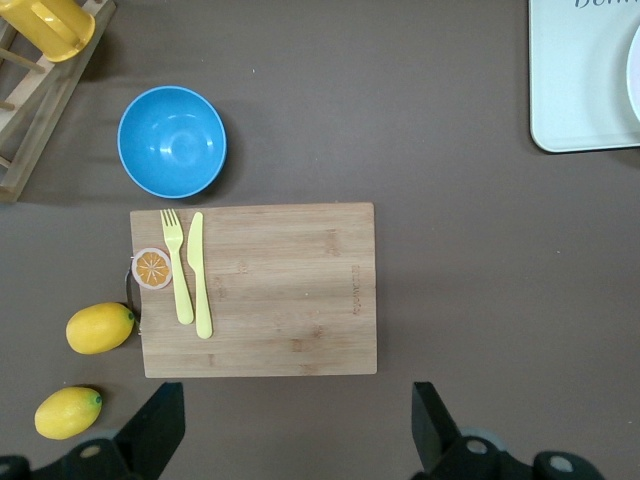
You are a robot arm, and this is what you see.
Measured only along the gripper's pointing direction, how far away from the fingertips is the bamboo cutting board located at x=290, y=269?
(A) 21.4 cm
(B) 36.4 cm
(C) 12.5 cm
B

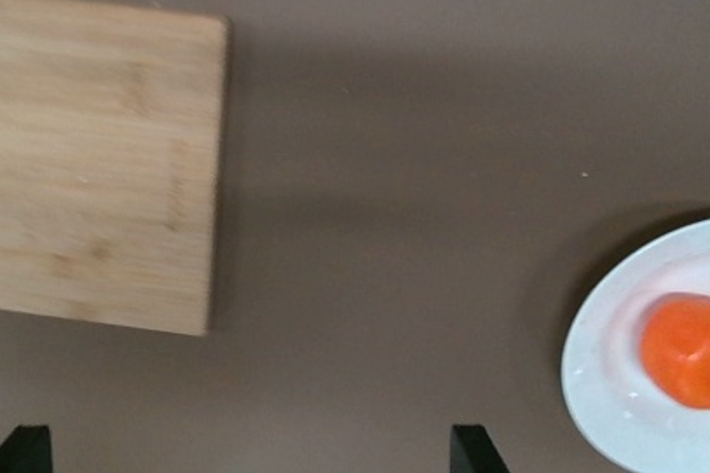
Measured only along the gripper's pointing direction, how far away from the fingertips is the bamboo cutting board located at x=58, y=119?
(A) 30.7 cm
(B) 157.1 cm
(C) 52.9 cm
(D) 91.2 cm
A

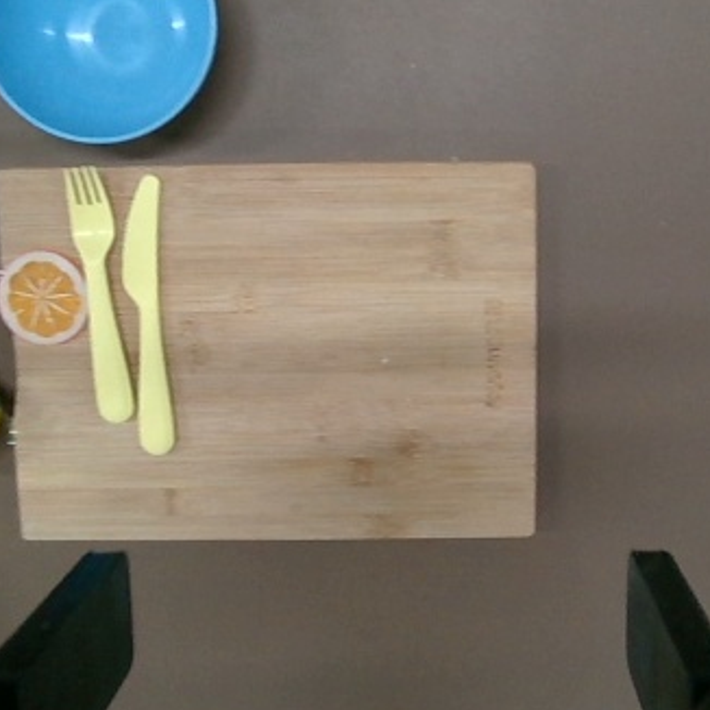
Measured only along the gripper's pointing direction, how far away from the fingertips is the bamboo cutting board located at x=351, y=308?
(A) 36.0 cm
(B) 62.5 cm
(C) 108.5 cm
A

